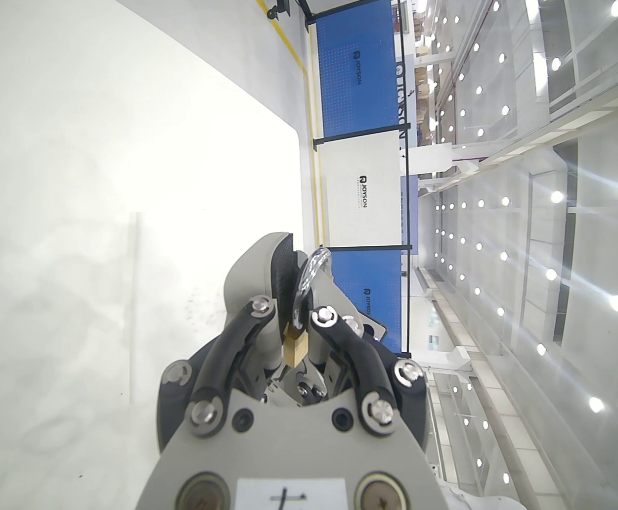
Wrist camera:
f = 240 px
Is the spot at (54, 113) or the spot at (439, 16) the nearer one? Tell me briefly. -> the spot at (54, 113)
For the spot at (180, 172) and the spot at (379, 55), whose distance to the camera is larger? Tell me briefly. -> Looks like the spot at (379, 55).
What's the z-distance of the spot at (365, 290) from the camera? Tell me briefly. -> 3.22 meters or so.
